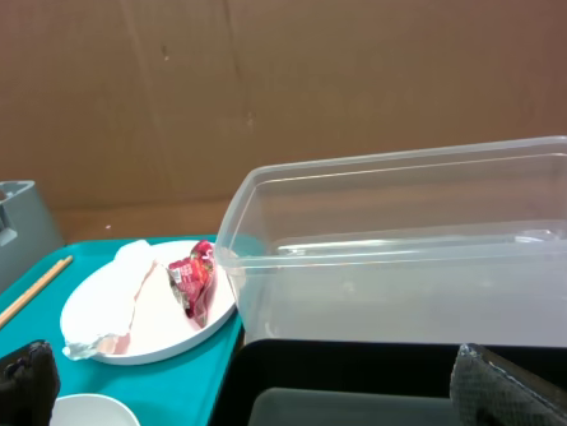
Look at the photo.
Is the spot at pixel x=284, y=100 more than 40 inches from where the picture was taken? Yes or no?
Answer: No.
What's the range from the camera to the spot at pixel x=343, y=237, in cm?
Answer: 47.5
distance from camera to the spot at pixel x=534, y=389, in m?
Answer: 0.073
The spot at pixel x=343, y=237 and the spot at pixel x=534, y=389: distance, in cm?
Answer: 40.2
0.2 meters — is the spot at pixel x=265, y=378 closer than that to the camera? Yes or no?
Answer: No.
